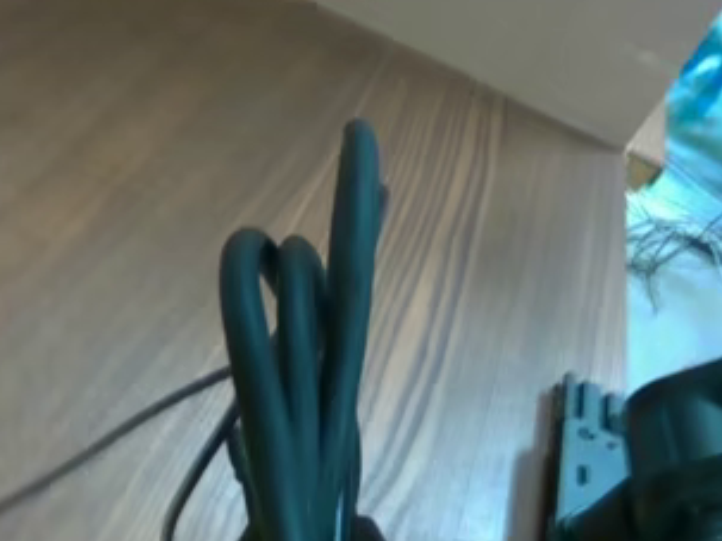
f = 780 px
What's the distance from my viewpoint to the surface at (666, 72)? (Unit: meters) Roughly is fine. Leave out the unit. 0.82
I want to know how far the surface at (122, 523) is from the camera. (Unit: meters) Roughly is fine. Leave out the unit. 0.39
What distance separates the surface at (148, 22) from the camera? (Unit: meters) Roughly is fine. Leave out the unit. 0.71
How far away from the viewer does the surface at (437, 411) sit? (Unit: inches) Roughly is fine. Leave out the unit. 20
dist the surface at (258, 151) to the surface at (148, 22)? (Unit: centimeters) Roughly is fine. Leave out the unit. 19
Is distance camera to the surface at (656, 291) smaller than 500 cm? Yes
